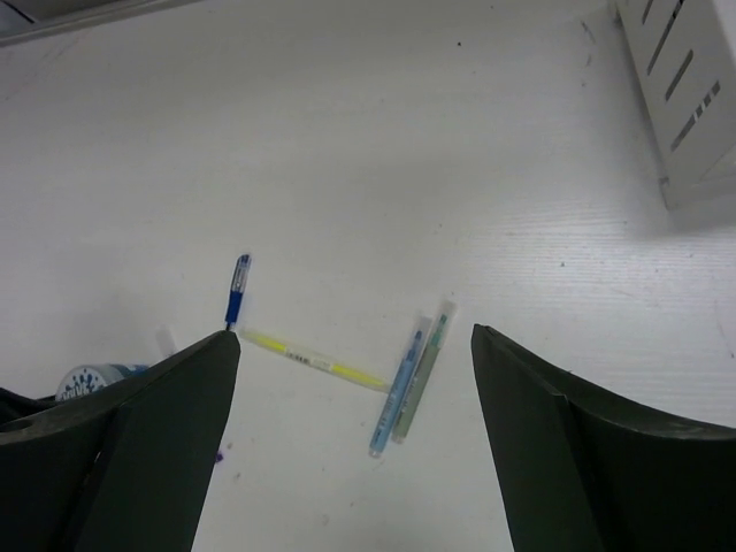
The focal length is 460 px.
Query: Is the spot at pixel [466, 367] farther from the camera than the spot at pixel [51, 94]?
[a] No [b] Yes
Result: a
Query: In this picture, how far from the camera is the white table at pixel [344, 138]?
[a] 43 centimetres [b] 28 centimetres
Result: a
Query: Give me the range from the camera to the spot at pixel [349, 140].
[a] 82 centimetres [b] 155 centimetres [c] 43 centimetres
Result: c
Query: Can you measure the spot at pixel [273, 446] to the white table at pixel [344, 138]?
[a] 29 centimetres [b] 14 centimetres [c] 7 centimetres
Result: a
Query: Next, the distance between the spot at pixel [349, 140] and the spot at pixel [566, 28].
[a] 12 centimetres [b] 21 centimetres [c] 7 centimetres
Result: b
